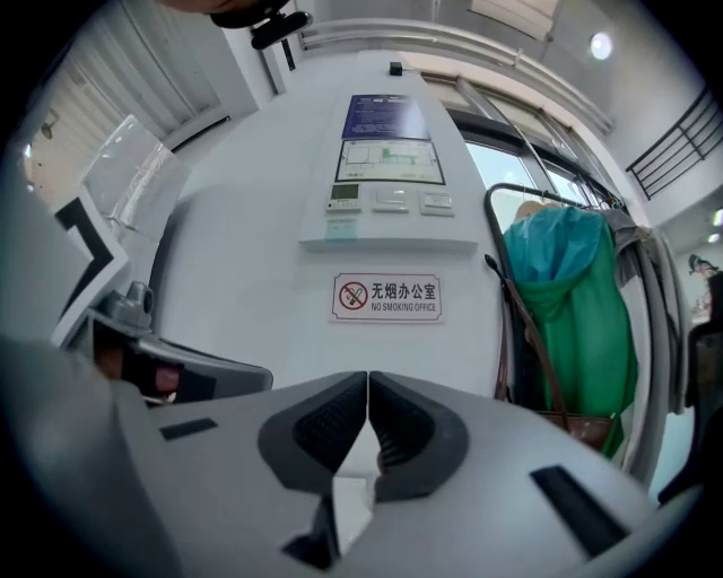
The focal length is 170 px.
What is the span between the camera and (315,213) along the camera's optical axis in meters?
0.39

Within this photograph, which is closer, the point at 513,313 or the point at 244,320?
the point at 513,313

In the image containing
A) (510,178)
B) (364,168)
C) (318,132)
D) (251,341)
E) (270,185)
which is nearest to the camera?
(251,341)

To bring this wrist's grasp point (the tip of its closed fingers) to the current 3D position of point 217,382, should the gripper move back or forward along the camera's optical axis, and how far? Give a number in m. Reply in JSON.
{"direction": "back", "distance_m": 0.031}

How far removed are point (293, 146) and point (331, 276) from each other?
563 mm

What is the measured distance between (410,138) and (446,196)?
280 mm

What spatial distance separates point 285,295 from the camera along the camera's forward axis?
15.44 inches

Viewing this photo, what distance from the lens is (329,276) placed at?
398 millimetres

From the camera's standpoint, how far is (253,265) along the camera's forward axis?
1.357 feet

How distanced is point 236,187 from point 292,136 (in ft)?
1.03

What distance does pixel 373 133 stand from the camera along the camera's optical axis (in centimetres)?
46.0

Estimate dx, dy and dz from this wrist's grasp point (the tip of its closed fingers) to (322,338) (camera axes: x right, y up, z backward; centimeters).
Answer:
(-8.8, -5.8, -25.6)

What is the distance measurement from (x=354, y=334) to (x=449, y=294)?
23.4 centimetres

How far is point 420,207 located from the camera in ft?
1.22

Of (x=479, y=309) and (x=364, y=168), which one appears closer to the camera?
(x=479, y=309)

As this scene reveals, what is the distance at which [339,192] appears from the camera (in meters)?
0.39

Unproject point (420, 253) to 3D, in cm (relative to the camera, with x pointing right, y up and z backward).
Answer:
(13.4, 8.4, -40.0)

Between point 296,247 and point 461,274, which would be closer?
point 461,274

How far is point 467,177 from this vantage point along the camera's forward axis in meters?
0.41

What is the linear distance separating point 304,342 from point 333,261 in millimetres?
202

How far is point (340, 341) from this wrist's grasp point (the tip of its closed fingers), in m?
0.27

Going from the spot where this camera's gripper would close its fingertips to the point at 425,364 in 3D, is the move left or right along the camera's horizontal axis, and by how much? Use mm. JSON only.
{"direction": "right", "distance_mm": 134}

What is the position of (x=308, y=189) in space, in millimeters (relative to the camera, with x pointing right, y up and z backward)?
(-169, 295, -455)

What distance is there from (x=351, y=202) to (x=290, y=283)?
0.24 m

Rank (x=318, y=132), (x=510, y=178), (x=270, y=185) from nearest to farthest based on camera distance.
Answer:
(x=270, y=185) → (x=318, y=132) → (x=510, y=178)

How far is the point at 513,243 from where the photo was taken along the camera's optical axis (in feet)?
1.21

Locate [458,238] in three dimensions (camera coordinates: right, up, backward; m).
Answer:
(0.209, 0.112, -0.353)
